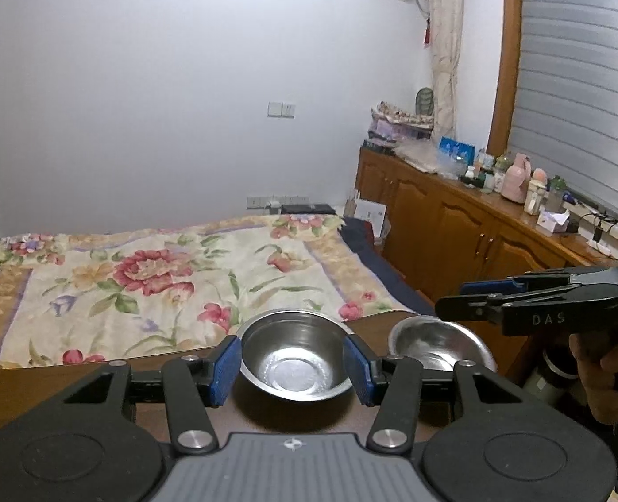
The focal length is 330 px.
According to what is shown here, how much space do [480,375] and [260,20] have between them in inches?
80.23

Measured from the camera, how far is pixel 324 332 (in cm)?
35.8

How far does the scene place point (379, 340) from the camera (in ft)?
1.314

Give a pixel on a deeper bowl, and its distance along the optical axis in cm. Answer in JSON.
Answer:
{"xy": [294, 364], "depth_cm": 34.8}

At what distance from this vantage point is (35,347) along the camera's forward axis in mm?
559

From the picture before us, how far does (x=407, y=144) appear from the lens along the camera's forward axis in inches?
72.13

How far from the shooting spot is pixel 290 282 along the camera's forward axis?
0.986 m

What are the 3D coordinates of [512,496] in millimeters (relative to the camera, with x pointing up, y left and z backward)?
(-41, -36, -37)

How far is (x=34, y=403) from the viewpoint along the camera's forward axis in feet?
0.736

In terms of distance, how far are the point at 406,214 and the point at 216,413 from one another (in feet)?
5.504

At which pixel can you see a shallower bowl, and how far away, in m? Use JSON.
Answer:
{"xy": [440, 349], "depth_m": 0.380}

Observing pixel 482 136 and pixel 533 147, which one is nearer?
pixel 533 147

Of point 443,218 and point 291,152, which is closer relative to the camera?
point 443,218

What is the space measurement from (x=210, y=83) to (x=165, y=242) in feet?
3.444

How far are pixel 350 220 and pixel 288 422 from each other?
1.173 metres

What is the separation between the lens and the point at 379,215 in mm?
1986

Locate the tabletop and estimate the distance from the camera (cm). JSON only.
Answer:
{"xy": [48, 384], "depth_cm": 25.1}

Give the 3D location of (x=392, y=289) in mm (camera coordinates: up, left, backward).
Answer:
(-123, -270, -1036)

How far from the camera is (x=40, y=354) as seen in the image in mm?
550
